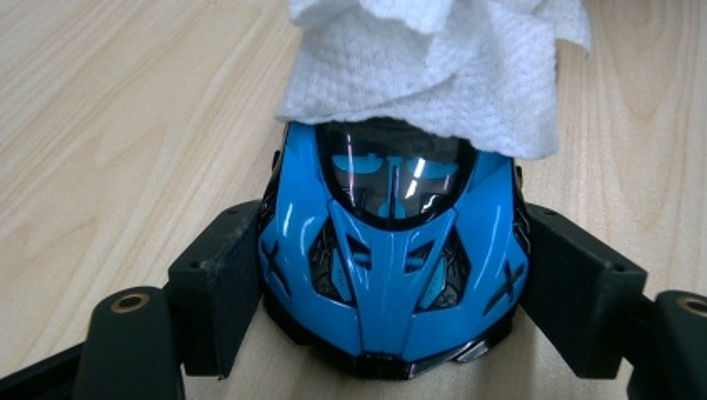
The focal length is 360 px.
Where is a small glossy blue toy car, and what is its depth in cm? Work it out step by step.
Location: (394, 244)
Edges: (260, 214), (522, 287)
Span in the image = sqrt((522 - 260)**2 + (287 - 214)**2) = 272 px
Real span ~ 5.9 cm
Depth = focal length * real span / span in the image = 360 * 5.9 / 272 = 7.8 cm
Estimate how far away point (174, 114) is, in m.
0.140
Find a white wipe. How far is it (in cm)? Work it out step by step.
Location: (441, 64)
Edges: (290, 79), (554, 79)
Span in the image = 554 - 290 = 264 px
Real span ~ 6.4 cm
Depth = focal length * real span / span in the image = 360 * 6.4 / 264 = 8.7 cm
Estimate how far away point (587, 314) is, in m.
0.065
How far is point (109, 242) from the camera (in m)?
0.116
